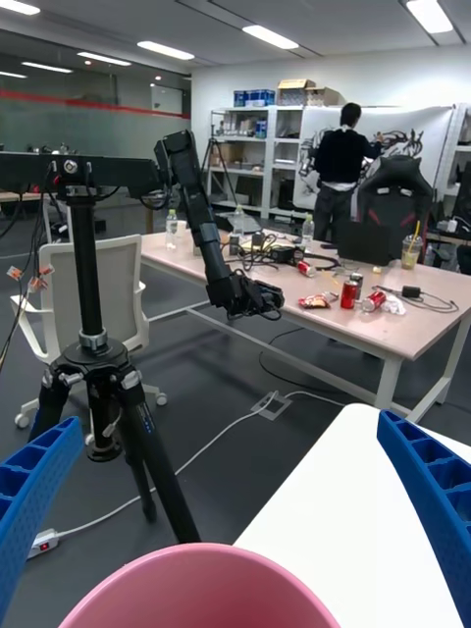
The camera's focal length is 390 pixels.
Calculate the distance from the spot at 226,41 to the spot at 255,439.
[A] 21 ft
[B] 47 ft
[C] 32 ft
[A]
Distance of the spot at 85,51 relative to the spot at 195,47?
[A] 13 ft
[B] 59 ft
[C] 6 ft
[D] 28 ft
[C]
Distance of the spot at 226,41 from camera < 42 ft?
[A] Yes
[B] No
[A]
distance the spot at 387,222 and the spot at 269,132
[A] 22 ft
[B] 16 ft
[B]
